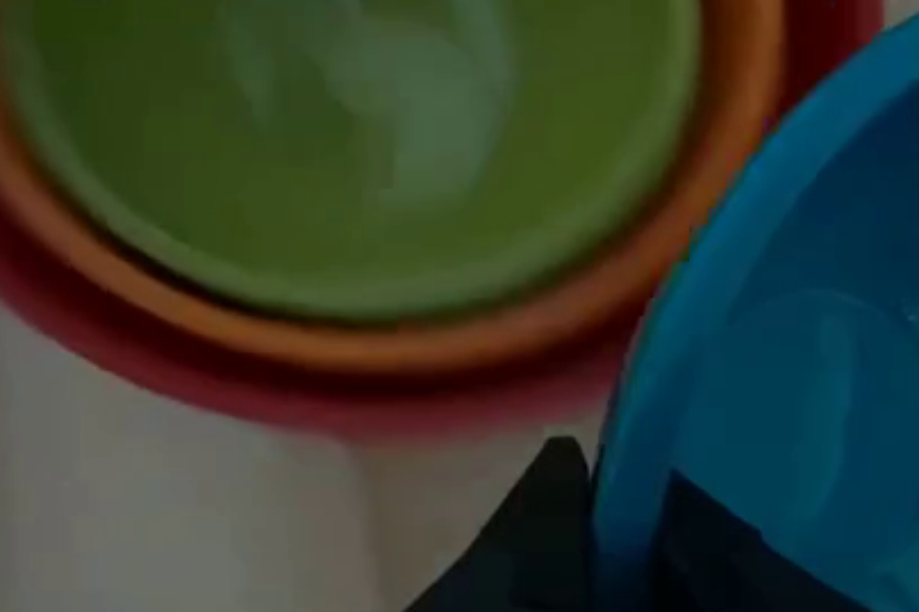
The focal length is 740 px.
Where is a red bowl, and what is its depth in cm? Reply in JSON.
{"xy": [249, 387], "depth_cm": 15.4}
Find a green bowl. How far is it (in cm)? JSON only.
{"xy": [358, 117], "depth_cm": 22.6}
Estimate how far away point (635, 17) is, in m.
0.211
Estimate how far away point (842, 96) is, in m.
0.090
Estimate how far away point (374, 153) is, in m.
0.223
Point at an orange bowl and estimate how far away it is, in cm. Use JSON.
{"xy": [481, 342], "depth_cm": 16.9}
